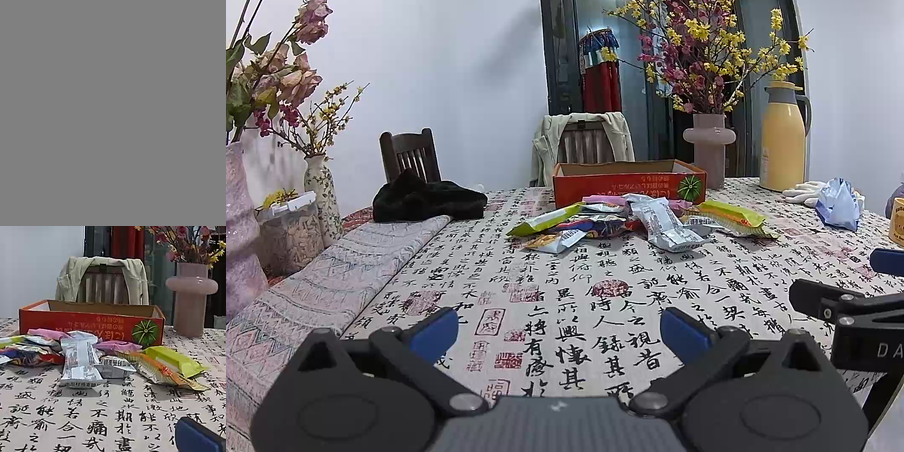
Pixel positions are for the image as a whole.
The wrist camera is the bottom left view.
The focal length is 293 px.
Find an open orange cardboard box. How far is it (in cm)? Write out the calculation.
Location: (92, 322)
Endpoints: (18, 318), (164, 326)
Span in pixels = √((164 - 18)² + (326 - 318)²) = 146 px
Physical span ≈ 32.0 cm
Distance = focal length · physical span / span in pixels = 293 · 32.0 / 146 = 64.2 cm
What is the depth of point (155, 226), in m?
0.70
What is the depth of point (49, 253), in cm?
207.6
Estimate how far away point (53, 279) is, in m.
2.13
